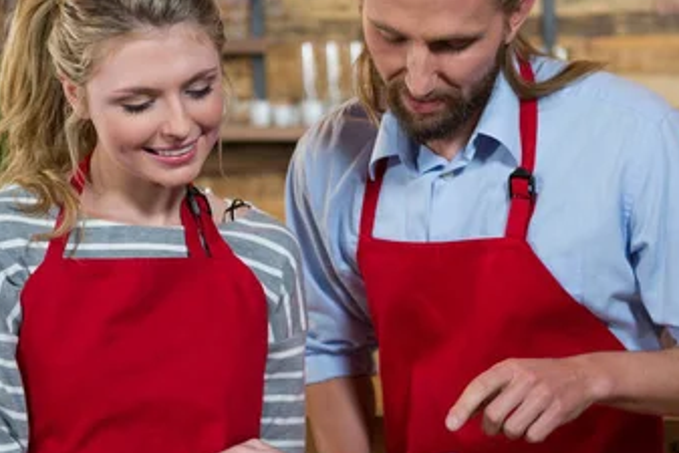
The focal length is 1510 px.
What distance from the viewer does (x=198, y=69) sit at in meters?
1.51

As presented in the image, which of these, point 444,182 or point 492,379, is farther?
point 444,182

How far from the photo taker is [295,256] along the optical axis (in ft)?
5.39

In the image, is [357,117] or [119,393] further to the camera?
[357,117]

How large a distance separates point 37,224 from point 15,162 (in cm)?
14

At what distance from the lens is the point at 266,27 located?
4810mm

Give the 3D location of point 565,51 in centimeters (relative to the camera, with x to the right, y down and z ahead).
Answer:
(69, -54, 460)

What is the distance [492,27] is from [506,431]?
1.59 feet

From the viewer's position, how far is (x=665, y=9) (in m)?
4.66

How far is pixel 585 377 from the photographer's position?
1.45 metres

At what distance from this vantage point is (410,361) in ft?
5.64

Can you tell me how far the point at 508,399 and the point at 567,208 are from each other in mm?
356

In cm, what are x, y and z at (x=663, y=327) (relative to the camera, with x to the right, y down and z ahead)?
(37, 11, 171)

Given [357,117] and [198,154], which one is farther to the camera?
[357,117]

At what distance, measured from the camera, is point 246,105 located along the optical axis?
183 inches

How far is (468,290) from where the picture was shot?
168cm

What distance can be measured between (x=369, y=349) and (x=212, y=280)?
0.41m

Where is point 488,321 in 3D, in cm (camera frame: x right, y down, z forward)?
(17, 10, 167)

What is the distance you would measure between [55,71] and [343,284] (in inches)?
17.7

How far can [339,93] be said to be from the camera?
4591 mm

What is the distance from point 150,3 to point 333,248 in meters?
0.43
